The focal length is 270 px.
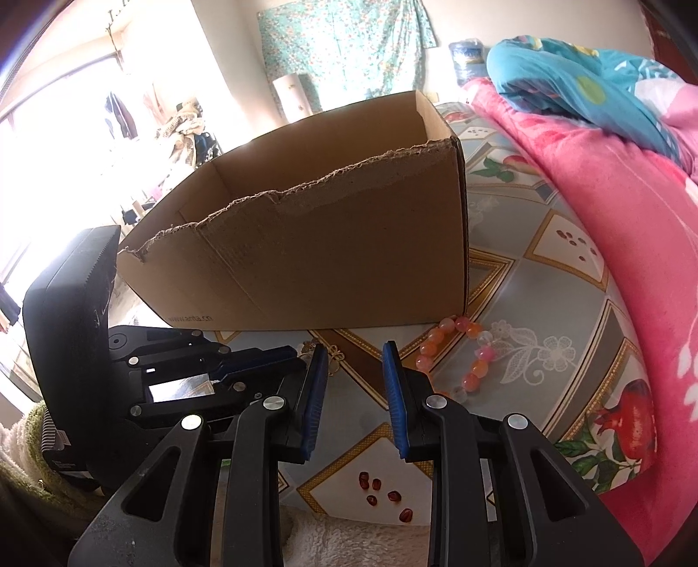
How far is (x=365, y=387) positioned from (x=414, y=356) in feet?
0.098

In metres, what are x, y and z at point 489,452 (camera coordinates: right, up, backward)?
(0.040, -0.049, -0.062)

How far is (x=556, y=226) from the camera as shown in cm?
14.7

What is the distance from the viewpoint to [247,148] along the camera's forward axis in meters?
0.288

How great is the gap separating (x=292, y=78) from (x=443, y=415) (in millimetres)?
2243

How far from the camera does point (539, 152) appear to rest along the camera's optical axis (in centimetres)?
25.8

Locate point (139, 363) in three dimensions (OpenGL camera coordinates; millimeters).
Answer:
(-104, -36, -94)

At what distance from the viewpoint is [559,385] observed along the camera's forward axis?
9.0cm

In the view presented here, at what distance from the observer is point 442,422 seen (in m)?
0.068

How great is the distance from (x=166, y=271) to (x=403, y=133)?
10.19 inches

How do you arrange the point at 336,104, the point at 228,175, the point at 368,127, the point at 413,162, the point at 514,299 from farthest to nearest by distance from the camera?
the point at 336,104 → the point at 228,175 → the point at 368,127 → the point at 514,299 → the point at 413,162

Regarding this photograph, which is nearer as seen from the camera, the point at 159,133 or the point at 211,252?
the point at 211,252

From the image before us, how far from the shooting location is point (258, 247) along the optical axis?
116 millimetres

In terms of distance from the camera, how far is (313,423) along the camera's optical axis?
0.076 meters

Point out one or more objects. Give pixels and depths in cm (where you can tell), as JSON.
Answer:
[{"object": "tablecloth", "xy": [545, 349], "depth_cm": 10.4}, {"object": "pink floral blanket", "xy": [610, 218]}]

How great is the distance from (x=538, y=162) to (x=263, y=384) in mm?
373

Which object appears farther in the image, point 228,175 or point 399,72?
point 399,72

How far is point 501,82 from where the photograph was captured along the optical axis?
0.961 ft
